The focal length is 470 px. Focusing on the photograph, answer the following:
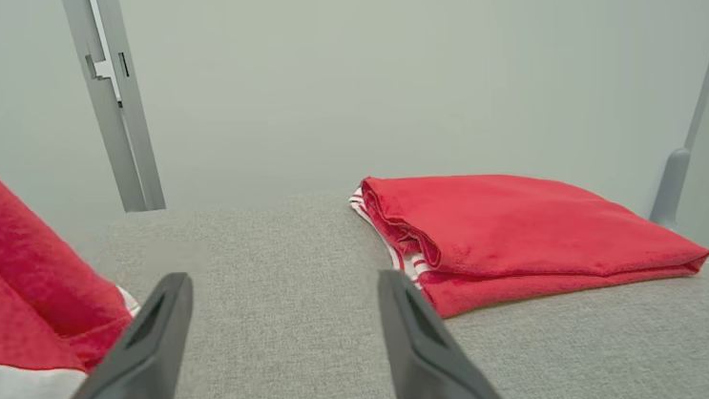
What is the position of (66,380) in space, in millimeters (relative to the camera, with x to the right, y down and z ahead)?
(-139, 88, 201)

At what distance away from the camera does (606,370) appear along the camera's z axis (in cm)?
27.5

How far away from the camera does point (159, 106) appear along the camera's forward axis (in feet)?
2.39

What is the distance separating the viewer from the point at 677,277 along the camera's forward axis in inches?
14.39

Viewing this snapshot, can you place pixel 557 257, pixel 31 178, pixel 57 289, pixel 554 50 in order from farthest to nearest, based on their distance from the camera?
pixel 554 50
pixel 31 178
pixel 557 257
pixel 57 289

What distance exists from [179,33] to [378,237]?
0.49m

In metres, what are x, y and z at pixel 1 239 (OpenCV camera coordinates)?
(-0.172, 0.018, 0.204)

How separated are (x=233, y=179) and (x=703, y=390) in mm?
676

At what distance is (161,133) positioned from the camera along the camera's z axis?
74.4 centimetres

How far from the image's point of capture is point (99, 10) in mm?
659

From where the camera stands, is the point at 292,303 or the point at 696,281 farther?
the point at 696,281

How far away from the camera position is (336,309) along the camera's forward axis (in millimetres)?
311

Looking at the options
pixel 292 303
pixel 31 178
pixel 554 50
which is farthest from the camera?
pixel 554 50

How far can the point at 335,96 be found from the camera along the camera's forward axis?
78.5 cm

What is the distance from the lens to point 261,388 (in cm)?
24.8

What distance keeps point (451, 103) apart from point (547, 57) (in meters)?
0.16

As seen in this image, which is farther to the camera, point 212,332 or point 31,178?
point 31,178

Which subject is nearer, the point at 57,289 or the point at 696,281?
the point at 57,289

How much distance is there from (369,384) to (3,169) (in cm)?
76.5

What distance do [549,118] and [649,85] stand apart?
0.565ft

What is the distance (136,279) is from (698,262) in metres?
0.41

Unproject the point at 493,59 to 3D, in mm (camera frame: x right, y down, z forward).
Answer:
(216, -218, 820)

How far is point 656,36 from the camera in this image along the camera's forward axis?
0.86 meters
